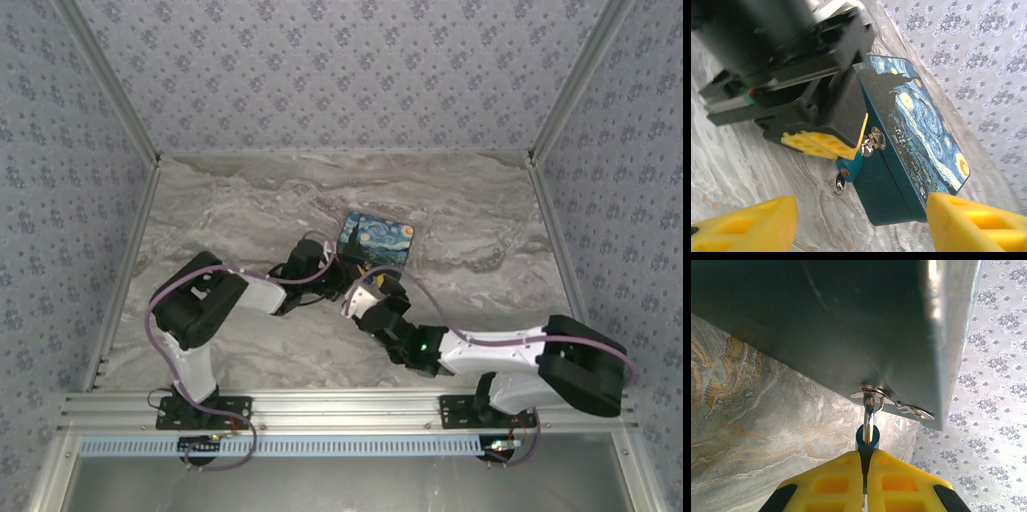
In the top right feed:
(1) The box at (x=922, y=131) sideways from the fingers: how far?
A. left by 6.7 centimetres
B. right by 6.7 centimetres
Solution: B. right by 6.7 centimetres
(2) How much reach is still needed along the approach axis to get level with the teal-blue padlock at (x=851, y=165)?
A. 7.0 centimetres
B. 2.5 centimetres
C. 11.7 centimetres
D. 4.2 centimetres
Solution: A. 7.0 centimetres
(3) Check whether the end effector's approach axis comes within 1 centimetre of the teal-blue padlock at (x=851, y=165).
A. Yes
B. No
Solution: B. No
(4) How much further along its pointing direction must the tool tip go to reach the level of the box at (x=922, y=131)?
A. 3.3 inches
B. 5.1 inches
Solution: B. 5.1 inches
